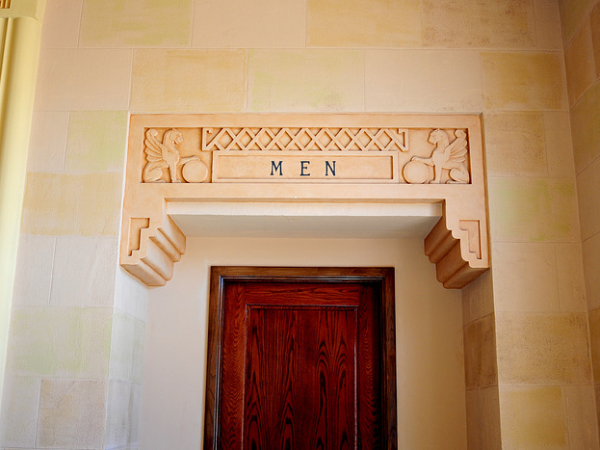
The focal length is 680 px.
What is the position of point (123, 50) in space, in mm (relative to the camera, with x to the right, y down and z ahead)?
(-964, -954, 3736)

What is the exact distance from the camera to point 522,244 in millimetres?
3448

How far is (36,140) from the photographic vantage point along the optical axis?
3610 millimetres

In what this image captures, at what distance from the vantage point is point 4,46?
363 centimetres

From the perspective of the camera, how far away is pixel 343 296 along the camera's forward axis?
4.18 metres

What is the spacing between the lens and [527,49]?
3.71 meters

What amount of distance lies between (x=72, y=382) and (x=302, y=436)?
54.8 inches

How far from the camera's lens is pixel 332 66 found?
370 cm

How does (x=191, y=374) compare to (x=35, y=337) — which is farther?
(x=191, y=374)

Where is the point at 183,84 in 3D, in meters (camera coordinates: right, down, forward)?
(-0.63, -0.76, 3.69)

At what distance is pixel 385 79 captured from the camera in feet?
12.1

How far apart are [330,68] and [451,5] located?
77cm

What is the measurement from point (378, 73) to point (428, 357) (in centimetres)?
165

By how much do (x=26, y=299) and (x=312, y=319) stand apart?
1.64 m

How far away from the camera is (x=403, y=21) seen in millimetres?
3769

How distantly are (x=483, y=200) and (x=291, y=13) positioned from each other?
4.83 feet

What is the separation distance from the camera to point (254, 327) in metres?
4.14

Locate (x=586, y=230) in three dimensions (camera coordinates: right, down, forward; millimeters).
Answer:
(1421, 29, 3398)

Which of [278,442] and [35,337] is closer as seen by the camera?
[35,337]

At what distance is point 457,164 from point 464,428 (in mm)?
1498
